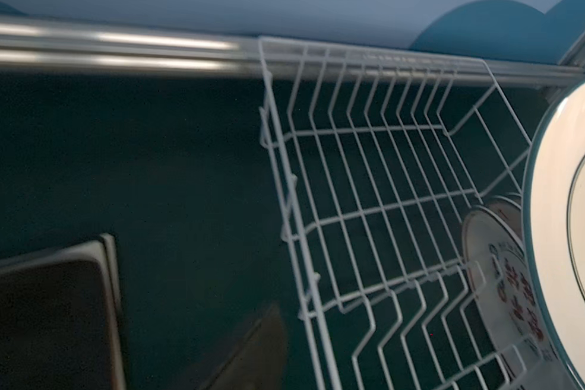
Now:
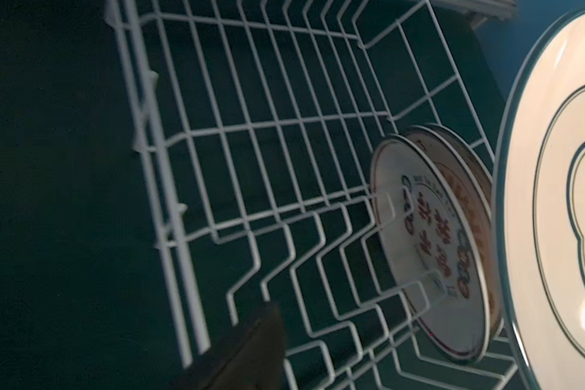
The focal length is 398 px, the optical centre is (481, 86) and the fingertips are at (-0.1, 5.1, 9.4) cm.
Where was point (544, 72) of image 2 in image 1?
[563, 127]
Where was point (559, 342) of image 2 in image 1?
out of view
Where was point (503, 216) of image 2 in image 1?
[533, 244]
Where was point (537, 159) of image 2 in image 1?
[567, 198]
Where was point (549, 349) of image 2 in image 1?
out of view
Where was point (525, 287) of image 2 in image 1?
[565, 307]
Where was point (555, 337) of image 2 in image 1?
out of view
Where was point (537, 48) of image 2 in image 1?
[551, 110]
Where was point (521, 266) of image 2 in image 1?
[559, 288]
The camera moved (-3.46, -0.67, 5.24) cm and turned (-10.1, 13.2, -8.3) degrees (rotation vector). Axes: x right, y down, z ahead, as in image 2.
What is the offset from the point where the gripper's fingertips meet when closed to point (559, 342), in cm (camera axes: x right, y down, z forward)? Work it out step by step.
Same point in image 1: out of view, so can't triangulate
Depth ≈ 15.6 cm
Right of the camera ≈ 3.1 cm
Down from the camera ≈ 9.3 cm
From the fingertips = (right, down, depth) - fingertips = (3.1, 9.3, 15.6) - (-0.1, 5.1, 9.4) = (3.2, 4.2, 6.2) cm
Between the fingers? no
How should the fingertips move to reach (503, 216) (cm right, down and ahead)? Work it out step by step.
Same point in image 1: (533, 244)
Lens distortion: small
Without the rotation = (533, 244) rotated by (10.1, -13.2, 8.3) degrees = (423, 167)
Shift in x = 423 - 503 = -80 px
Pixels from centre = 423 - 481 = -58 px
Depth = (focal length × move right - pixels from centre × move ahead) / shift = (398 × (-3.46) - (-58) × 5.24) / (-80) = (-1377.08 - (-303.92)) / (-80) = -1073.16 / (-80) = 13.4 cm
Right of the camera ≈ 0.8 cm
Down from the camera ≈ 4.1 cm
From the fingertips = (right, down, depth) - fingertips = (0.8, 4.1, 13.4) - (-0.1, 5.1, 9.4) = (0.9, -1.0, 4.0) cm
Between the fingers? no
